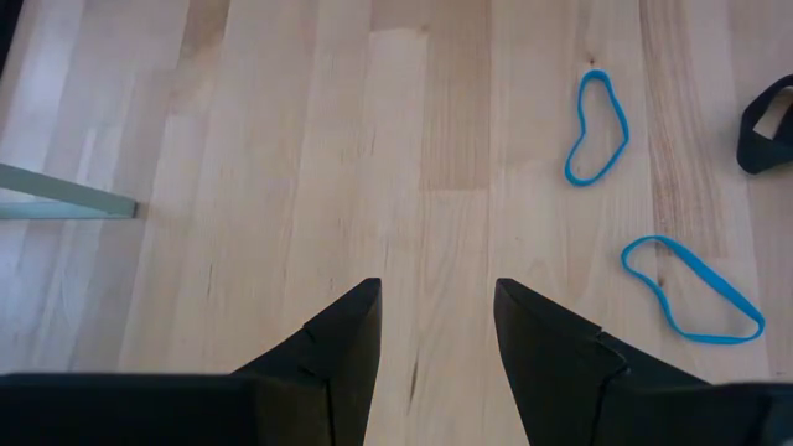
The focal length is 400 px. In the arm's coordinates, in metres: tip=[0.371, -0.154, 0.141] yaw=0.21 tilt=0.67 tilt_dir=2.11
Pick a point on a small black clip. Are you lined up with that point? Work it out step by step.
Small black clip: pixel (766, 122)
Going straight down, the gripper lands at: (477, 322)
Offset right in the picture ~ 0.167 m
Offset up in the picture ~ 0.108 m
Picture right, in the arm's axes = (cos(yaw), sin(yaw)) = (cos(0.21), sin(0.21)) = (0.978, 0.208)
Picture up, in the arm's axes = (-sin(yaw), cos(yaw)) = (-0.208, 0.978)
Move = offset right * picture right + offset up * picture up = 0.167 * (0.978, 0.208) + 0.108 * (-0.208, 0.978) = (0.141, 0.140) m
Goal = tip + move = (0.371, -0.154) + (0.141, 0.140) = (0.512, -0.014) m
Length of the move = sqrt(0.141**2 + 0.140**2) = 0.199 m
Lined up (within 0.02 m)? 0.199 >= 0.02, so no
